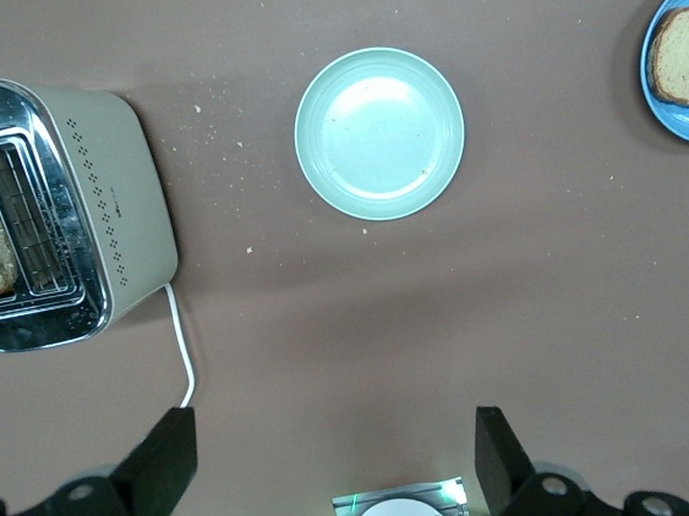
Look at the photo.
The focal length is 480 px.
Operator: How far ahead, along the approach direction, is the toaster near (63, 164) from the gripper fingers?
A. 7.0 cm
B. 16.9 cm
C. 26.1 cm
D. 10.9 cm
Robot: C. 26.1 cm
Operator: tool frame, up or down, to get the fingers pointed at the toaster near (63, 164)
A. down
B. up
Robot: B. up
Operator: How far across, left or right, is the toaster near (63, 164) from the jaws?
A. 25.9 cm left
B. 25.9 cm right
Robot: A. 25.9 cm left
